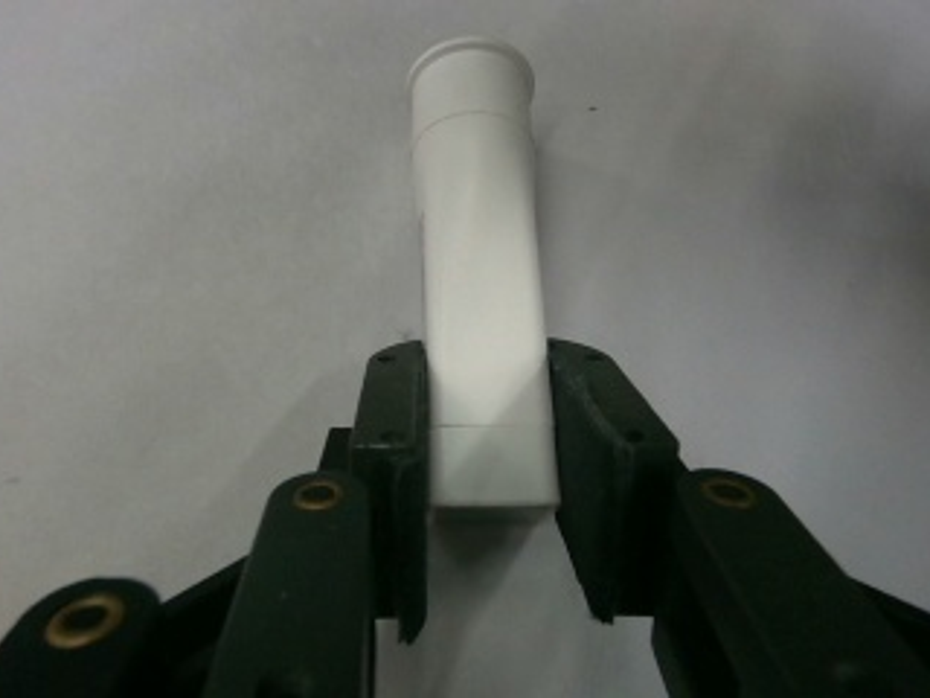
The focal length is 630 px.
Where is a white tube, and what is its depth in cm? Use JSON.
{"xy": [469, 79], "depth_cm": 10.8}
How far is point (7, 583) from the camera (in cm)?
10.0
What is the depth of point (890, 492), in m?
0.116
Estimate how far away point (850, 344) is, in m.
0.130
